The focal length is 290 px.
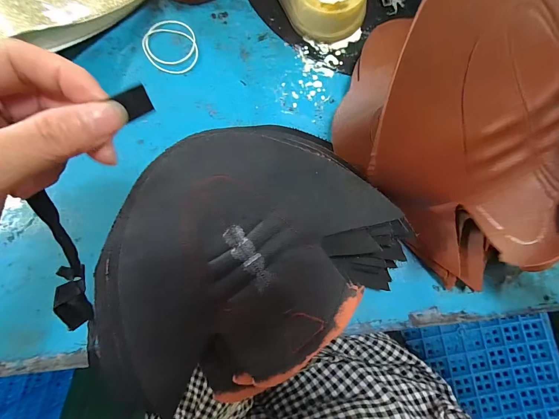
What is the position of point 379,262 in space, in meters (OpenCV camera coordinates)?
(0.086, 0.045, 0.246)

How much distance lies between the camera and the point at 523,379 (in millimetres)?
645

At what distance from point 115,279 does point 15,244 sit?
181 millimetres

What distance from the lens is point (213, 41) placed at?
1.010ft

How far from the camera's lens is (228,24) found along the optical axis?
313mm

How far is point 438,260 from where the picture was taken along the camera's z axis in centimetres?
26.0

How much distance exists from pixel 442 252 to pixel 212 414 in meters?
0.329

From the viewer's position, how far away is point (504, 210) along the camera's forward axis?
0.603 feet

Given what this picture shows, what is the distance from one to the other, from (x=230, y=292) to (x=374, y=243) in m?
0.112

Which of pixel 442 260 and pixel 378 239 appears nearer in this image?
pixel 378 239

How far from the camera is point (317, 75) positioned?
306 millimetres

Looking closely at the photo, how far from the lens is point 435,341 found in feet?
2.162

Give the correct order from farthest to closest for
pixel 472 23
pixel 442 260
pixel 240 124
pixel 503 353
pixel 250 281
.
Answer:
pixel 503 353 > pixel 240 124 > pixel 442 260 > pixel 250 281 > pixel 472 23

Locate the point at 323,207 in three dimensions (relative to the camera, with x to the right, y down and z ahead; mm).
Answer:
(32, -1, 211)

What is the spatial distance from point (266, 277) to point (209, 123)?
0.578 feet

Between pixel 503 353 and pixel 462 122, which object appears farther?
pixel 503 353

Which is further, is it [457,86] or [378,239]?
[378,239]

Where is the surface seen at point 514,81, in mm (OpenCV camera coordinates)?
(127, -70, 156)

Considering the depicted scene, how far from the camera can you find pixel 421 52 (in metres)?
0.143

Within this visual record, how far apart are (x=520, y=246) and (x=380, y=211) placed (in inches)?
3.21

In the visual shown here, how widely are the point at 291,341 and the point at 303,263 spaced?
0.174 ft

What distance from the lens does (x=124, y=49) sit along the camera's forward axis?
0.995 feet

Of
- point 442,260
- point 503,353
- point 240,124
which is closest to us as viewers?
point 442,260
